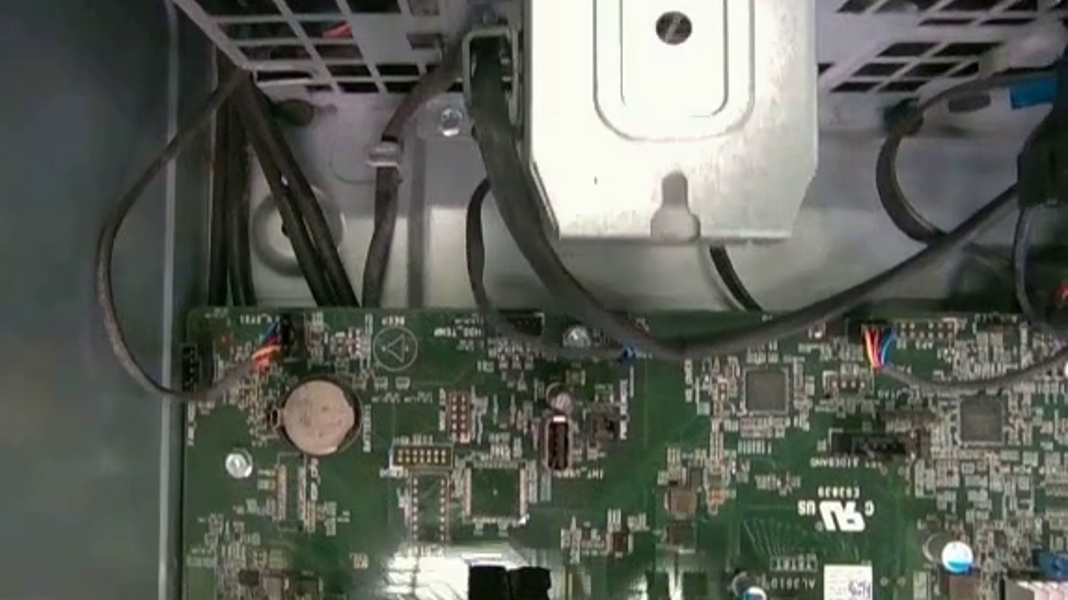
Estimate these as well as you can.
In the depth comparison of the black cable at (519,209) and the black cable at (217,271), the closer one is the black cable at (519,209).
